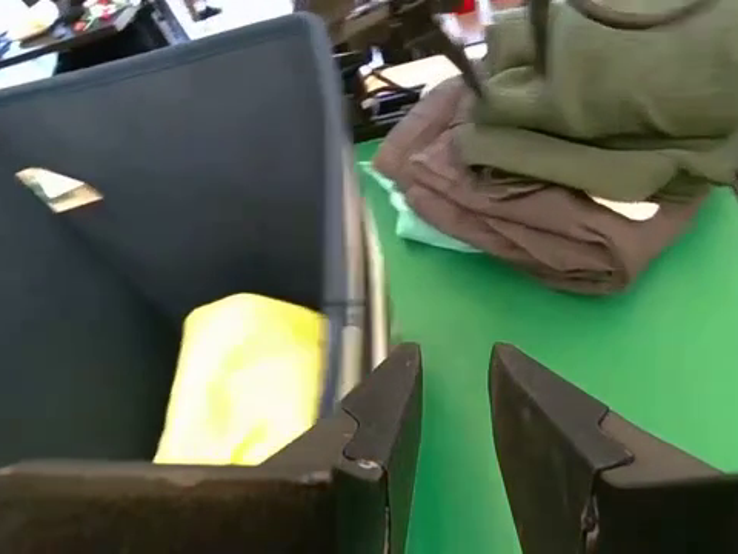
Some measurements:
What is the distance between the camera and pixel (x=111, y=403), in inches? About 14.2 inches
Please report the distance between the lens and pixel (x=28, y=102). Measure in inches. About 11.7 inches
Where along the depth axis is pixel (x=317, y=159), counting from the camera, in inches? About 12.0 inches
How far away from the viewer does pixel (x=649, y=151) sit, in inches? About 14.7 inches
Work out how far pixel (x=614, y=397) is from the camera's viewpoint. Measure in inches. About 13.5 inches
Give the depth of pixel (x=116, y=68) relative to the camera. Measure in inches. About 11.0 inches
what is distance of pixel (x=608, y=90) to the camera
Measure in inches. About 14.1 inches
how far is pixel (x=649, y=151) from pixel (x=317, y=159) in real life
Measure in inches. About 10.2 inches
